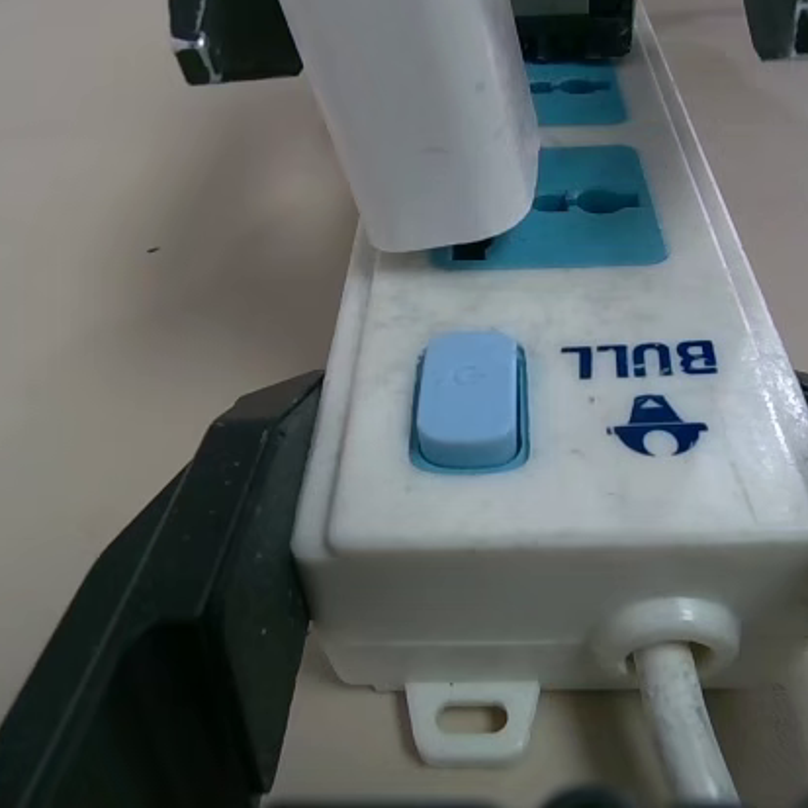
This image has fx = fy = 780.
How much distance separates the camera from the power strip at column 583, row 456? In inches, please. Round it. About 3 in from the camera.
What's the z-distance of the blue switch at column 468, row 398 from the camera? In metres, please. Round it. About 0.09 m from the camera.
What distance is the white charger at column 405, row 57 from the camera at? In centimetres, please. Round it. Somewhere near 8 cm.
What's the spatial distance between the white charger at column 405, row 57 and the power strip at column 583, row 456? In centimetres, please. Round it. Around 5 cm.
